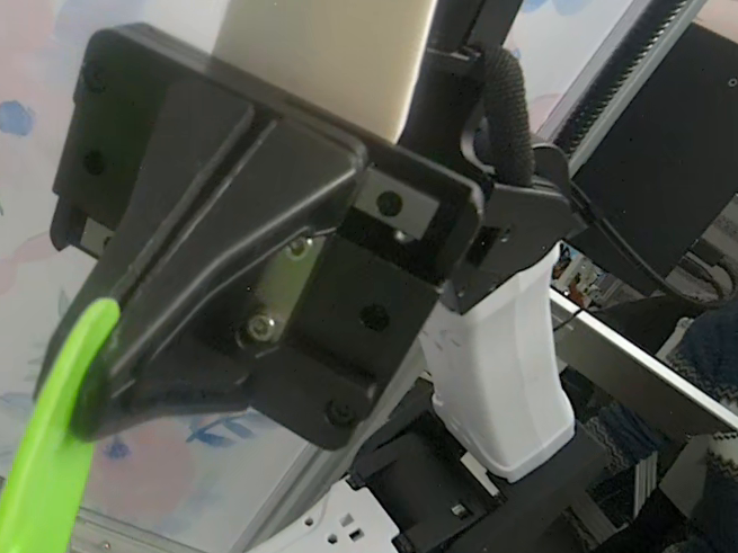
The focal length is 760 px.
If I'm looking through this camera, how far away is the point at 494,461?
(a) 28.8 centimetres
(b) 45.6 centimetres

b

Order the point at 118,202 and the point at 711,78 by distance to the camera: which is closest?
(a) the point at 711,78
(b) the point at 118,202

b

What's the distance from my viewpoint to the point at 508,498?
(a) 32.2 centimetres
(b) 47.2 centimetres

b

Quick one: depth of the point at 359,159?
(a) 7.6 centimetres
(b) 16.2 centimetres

b

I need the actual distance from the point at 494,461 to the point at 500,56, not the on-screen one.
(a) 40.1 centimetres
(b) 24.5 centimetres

b

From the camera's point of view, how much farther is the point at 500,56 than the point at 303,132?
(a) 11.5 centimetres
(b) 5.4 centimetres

a

